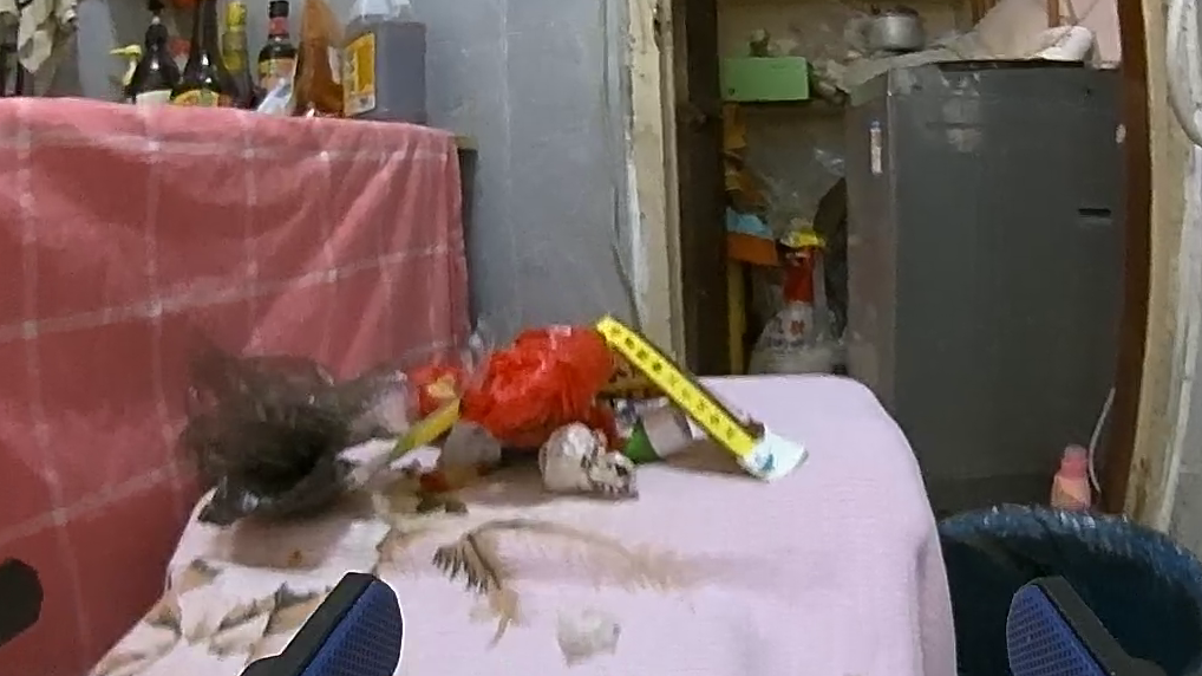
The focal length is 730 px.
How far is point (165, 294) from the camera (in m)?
0.380
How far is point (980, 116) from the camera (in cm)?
115.0
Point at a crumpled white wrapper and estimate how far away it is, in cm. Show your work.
Location: (586, 462)
Endpoints: (538, 455), (634, 465)
Size in the image = sqrt((634 - 538)^2 + (465 - 455)^2) = 97 px
Real size ≈ 5.3 cm
Distance from the camera = focal length * real size / size in the image = 730 * 5.3 / 97 = 39.9 cm
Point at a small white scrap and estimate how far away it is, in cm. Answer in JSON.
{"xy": [592, 629], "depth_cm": 28.1}
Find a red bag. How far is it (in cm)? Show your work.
Location: (543, 383)
Endpoints: (462, 388), (607, 388)
Size in the image = 607 - 462 = 145 px
Real size ≈ 8.0 cm
Distance from the camera = focal length * real size / size in the image = 730 * 8.0 / 145 = 40.3 cm
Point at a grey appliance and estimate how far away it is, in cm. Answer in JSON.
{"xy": [984, 254], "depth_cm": 120.8}
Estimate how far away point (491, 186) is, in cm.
90.6
